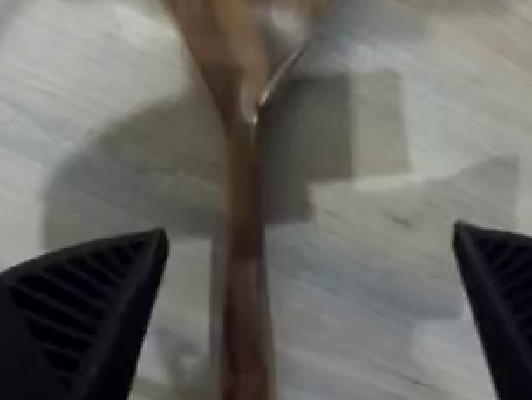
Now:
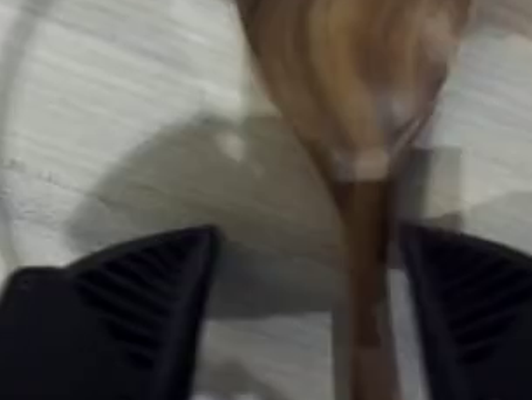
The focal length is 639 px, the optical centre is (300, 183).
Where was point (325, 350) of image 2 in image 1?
[206, 259]
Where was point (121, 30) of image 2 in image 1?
out of view
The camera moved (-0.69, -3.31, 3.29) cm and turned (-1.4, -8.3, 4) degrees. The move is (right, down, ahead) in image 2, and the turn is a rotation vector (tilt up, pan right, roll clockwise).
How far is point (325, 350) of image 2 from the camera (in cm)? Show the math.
In image 1: (206, 259)
Lens distortion: small
Corrected for the turn = (206, 259) rotated by (1.4, 8.3, -4) degrees = (304, 246)
Shift in y = 246 - 350 = -104 px
Pixels from centre = 246 - 183 = 63 px
Depth = (focal length * move down - pixels from centre * move ahead) / shift = (639 * (-3.31) - 63 * 3.29) / (-104) = (-2115.09 - 207.27) / (-104) = -2322.36 / (-104) = 22.3 cm
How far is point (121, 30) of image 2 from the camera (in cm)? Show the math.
In image 1: out of view, so can't triangulate
Estimated depth ≈ 18.7 cm
